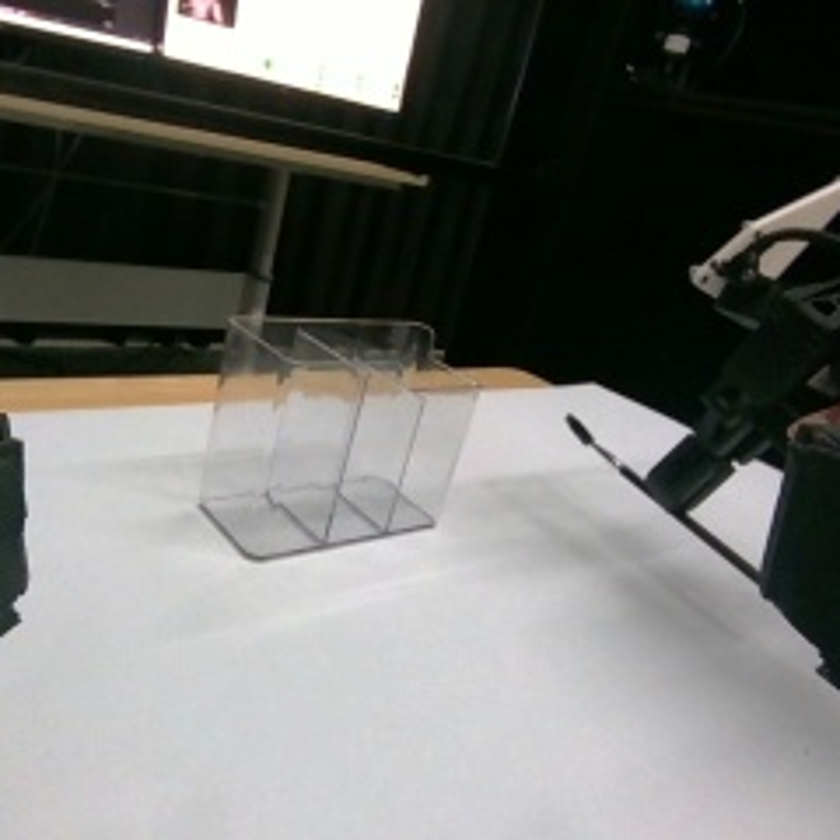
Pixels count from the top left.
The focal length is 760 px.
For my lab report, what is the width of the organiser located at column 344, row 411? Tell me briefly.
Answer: Approximately 5.2 inches.
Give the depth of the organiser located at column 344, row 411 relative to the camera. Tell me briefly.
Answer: Somewhere near 13.8 inches.
